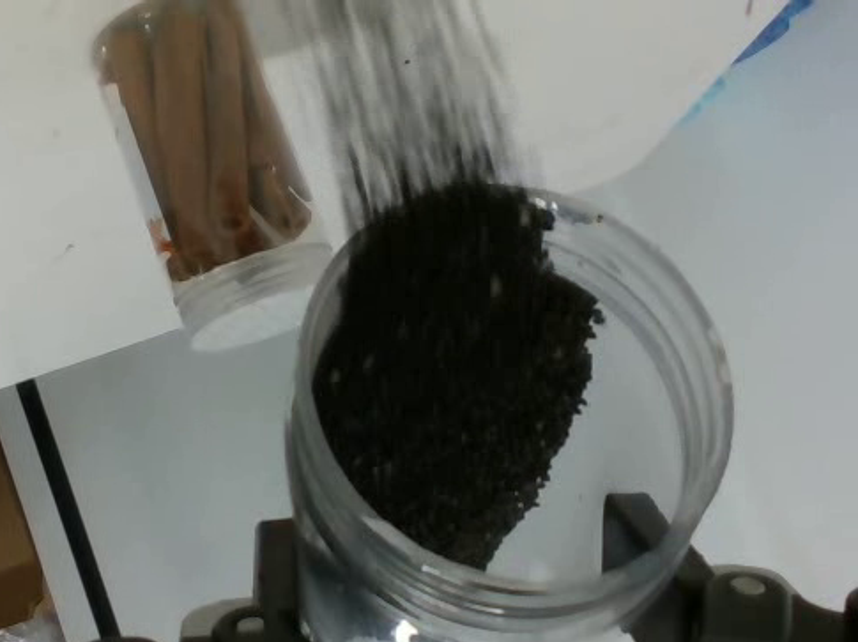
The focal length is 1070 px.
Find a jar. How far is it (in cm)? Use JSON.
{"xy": [223, 193], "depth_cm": 38.1}
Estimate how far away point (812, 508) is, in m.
1.06
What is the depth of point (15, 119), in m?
0.44
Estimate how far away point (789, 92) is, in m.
1.06
